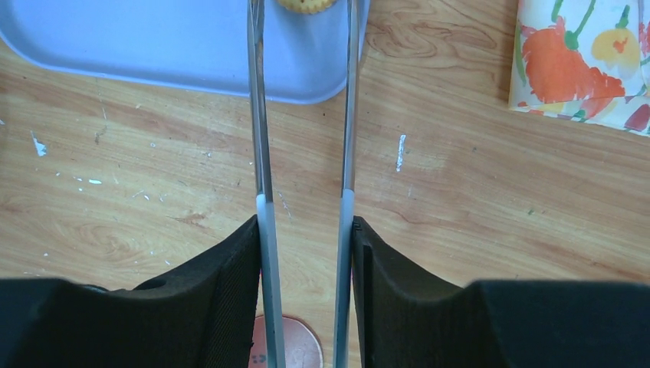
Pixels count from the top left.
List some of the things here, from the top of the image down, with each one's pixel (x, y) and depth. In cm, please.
- blue plastic tray: [192, 44]; 20.6 cm
- floral cloth: [580, 60]; 17.6 cm

